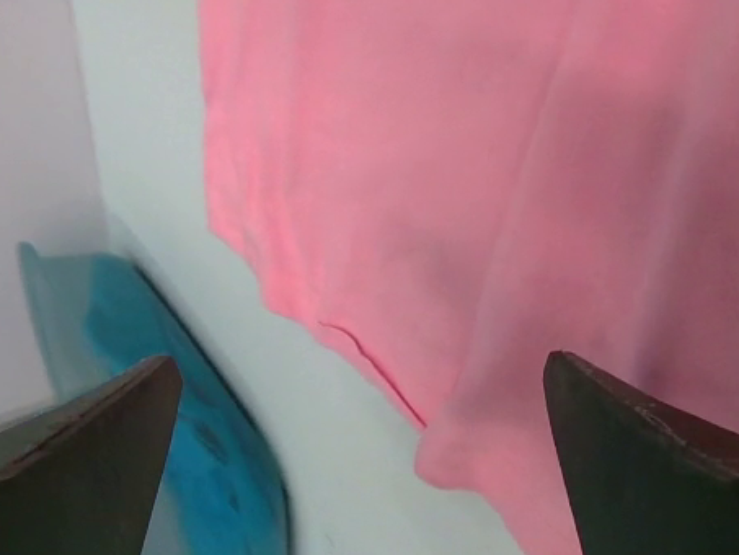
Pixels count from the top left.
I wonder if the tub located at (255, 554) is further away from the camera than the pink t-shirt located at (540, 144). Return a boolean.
true

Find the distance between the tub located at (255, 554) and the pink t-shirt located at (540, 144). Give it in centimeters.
Around 33 cm.

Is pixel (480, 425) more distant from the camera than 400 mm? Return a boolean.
false

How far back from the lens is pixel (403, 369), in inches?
I'd estimate 10 in.

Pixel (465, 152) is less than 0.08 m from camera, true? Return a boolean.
false

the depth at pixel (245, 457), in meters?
About 0.39 m from the camera.

